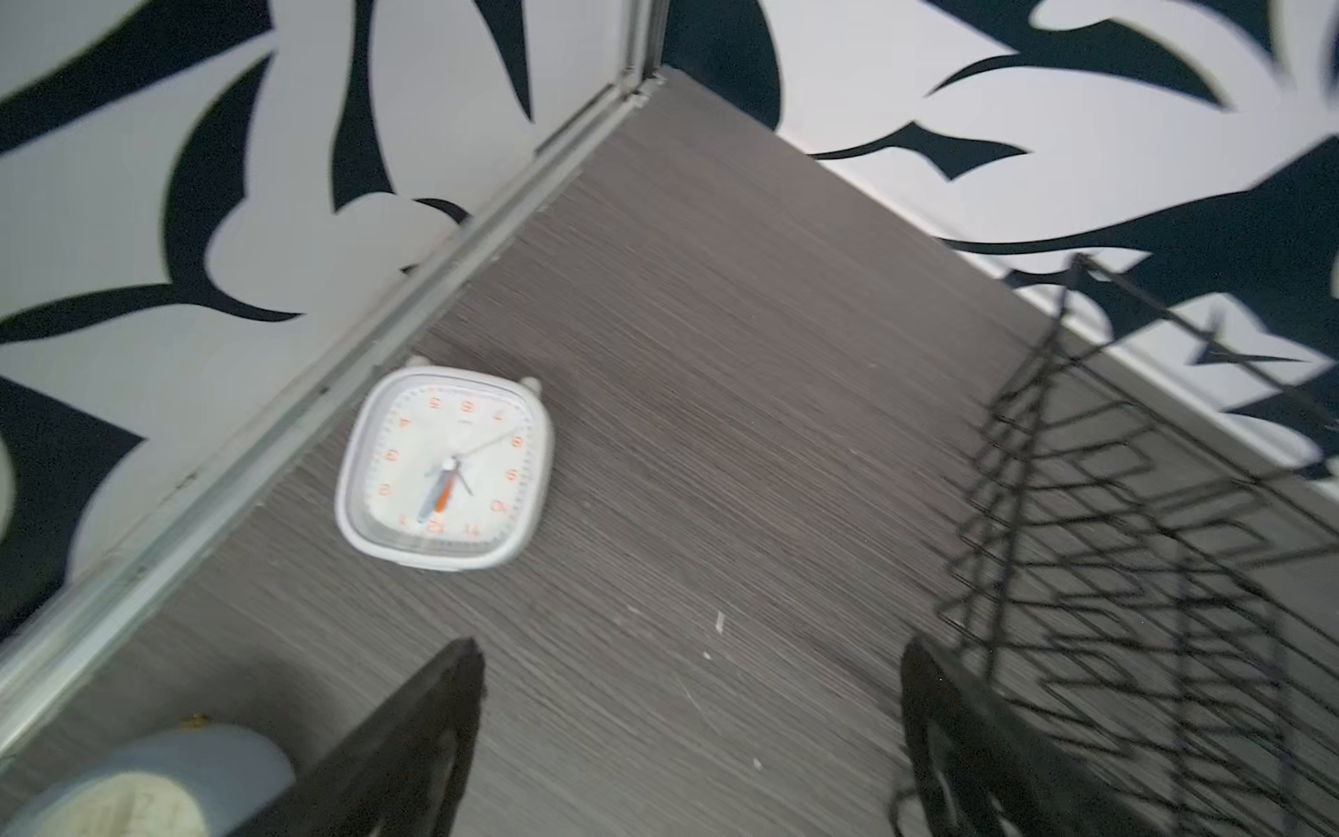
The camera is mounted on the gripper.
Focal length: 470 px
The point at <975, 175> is 42 mm above the table.
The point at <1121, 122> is 123 mm above the table.
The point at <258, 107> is 96 mm above the table.
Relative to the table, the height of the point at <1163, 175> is 111 mm.
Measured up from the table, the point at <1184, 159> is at 124 mm.
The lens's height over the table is 288 mm.
